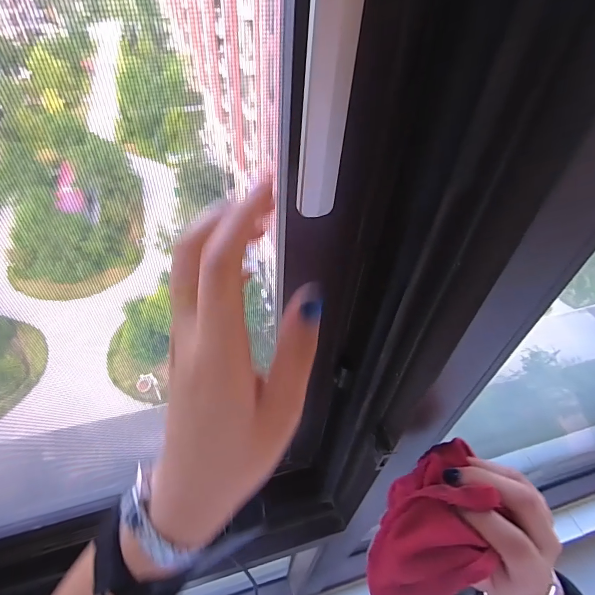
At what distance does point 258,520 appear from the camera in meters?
0.23

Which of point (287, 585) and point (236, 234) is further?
point (287, 585)

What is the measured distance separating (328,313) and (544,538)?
0.20 meters

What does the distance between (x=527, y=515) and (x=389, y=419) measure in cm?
11.3

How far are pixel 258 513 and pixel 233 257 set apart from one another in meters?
0.18

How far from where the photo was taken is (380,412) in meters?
0.32

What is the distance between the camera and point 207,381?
0.14 m

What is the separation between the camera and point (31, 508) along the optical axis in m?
0.52

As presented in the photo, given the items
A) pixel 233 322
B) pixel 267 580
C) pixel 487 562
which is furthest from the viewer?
pixel 267 580

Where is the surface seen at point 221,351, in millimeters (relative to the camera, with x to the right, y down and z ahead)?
(-30, 21, 142)

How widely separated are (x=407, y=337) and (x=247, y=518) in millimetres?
157

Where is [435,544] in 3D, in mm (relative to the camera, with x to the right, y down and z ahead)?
(83, 150, 225)

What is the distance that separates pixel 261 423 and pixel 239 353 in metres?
0.03

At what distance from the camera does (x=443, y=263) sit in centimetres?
21.1

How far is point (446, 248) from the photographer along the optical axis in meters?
0.20

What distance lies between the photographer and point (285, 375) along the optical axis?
6.13 inches

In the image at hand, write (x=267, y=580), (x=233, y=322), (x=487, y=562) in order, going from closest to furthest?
1. (x=233, y=322)
2. (x=487, y=562)
3. (x=267, y=580)

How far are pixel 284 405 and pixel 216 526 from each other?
2.97 inches

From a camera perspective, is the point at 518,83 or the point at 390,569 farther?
the point at 390,569

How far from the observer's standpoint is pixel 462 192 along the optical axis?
0.19m

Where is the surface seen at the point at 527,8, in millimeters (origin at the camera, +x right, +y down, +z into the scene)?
(80, -101, 140)

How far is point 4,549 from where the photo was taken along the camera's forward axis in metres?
0.46
